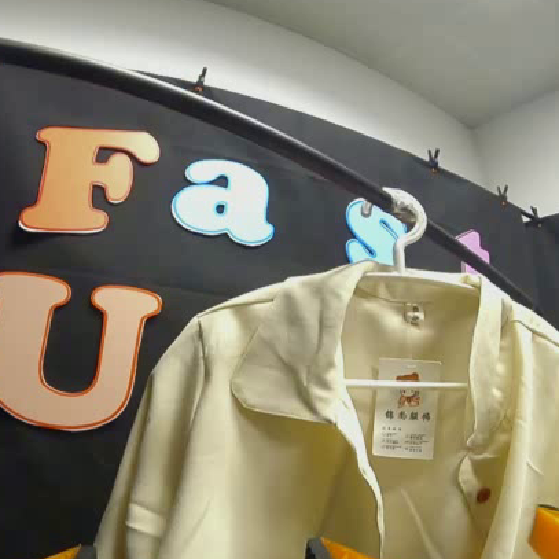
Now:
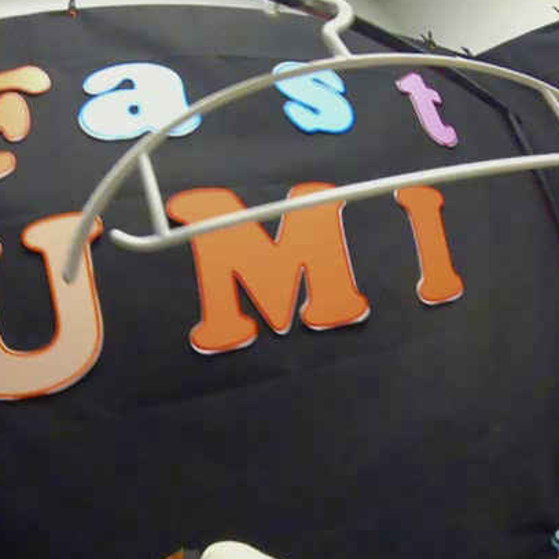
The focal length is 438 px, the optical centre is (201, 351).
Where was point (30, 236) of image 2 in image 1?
[99, 296]
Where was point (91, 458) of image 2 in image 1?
[74, 492]
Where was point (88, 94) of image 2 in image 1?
[187, 180]
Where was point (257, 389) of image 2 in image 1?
hidden
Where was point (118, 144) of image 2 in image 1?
[197, 238]
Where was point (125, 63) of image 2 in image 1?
[227, 160]
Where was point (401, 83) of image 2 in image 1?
[460, 238]
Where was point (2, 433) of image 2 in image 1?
[8, 448]
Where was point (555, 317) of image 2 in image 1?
hidden
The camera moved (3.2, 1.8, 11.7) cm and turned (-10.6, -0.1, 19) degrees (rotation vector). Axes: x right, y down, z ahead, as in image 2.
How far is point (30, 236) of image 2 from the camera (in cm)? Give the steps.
Same point in image 1: (99, 296)
Lens distortion: too large to triangulate
Depth ≈ 65.4 cm
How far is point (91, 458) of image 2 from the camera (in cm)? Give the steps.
Same point in image 1: (74, 492)
Lens distortion: too large to triangulate
Depth ≈ 69.2 cm
